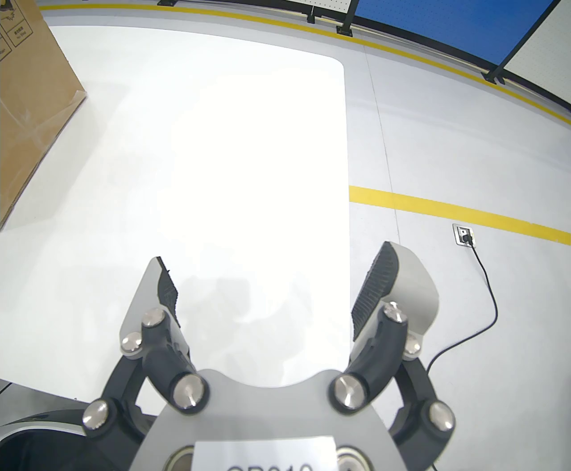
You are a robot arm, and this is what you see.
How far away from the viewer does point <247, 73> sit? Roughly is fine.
35 centimetres or so.
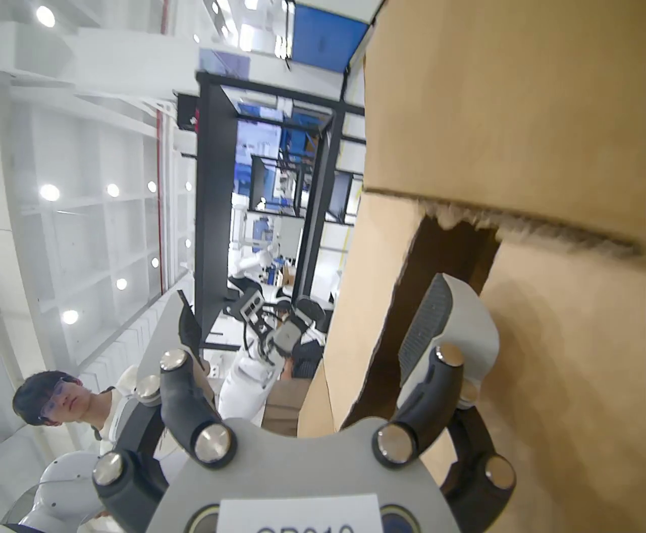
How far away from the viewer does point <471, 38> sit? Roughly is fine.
9 centimetres or so.
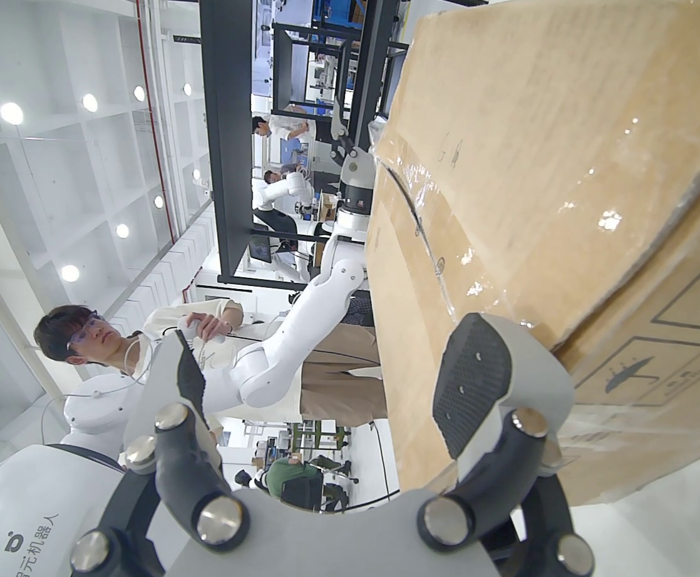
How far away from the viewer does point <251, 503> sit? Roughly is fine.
6 centimetres or so.
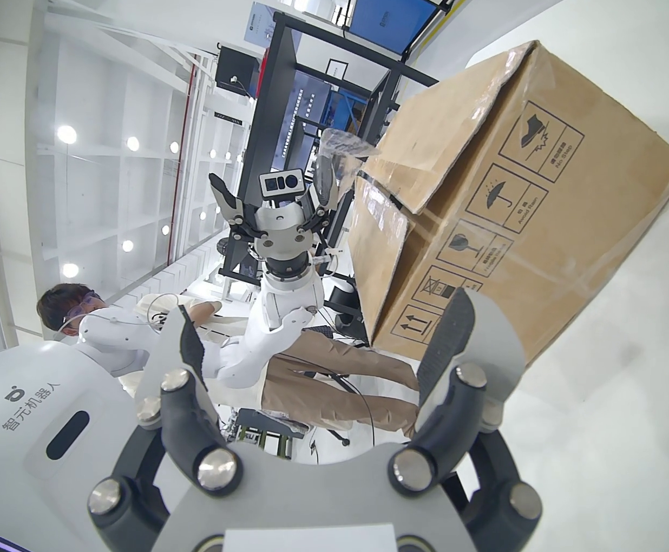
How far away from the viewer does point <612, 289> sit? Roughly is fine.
21 centimetres or so.
